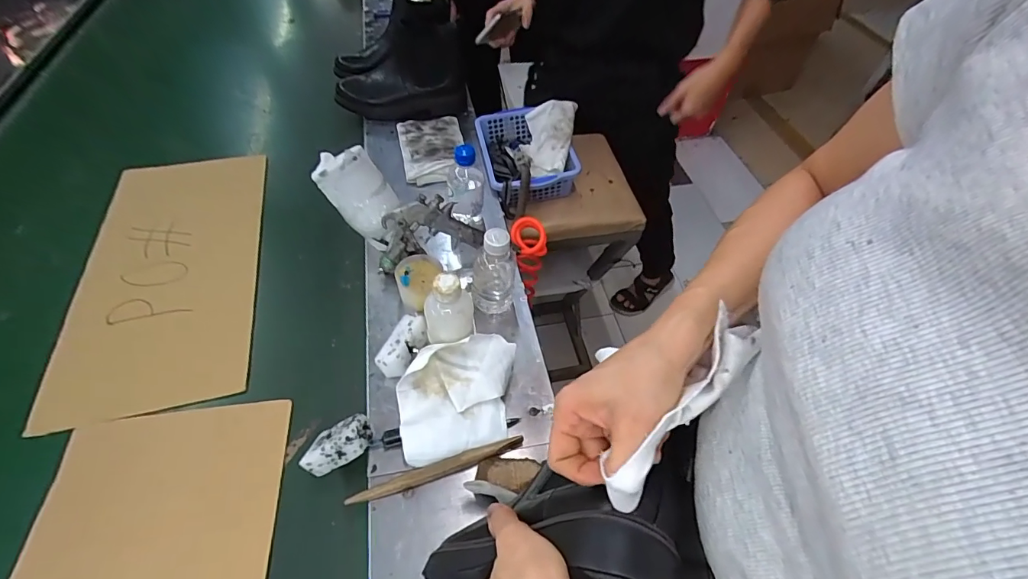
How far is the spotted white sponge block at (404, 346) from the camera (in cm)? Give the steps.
Endpoints: (424, 317), (382, 372)
True span ≈ 8.9 cm
Span in pixels = √((424 - 382)² + (372 - 317)²) = 69 px
Focal length ≈ 450 px
Distance from the camera = focal length × true span / span in pixels = 450 × 8.9 / 69 = 58.0 cm
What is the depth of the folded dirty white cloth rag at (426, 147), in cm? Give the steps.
Endpoints: (429, 119), (429, 184)
True span ≈ 12.3 cm
Span in pixels = 184 - 119 = 65 px
Distance from the camera = focal length × true span / span in pixels = 450 × 12.3 / 65 = 85.2 cm
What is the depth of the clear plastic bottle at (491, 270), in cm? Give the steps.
Endpoints: (500, 228), (489, 314)
True span ≈ 11.7 cm
Span in pixels = √((500 - 489)² + (314 - 228)²) = 87 px
Distance from the camera = focal length × true span / span in pixels = 450 × 11.7 / 87 = 60.5 cm
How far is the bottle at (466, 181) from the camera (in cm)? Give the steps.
Endpoints: (467, 144), (464, 216)
True span ≈ 11.4 cm
Span in pixels = √((467 - 464)² + (216 - 144)²) = 72 px
Distance from the camera = focal length × true span / span in pixels = 450 × 11.4 / 72 = 71.2 cm
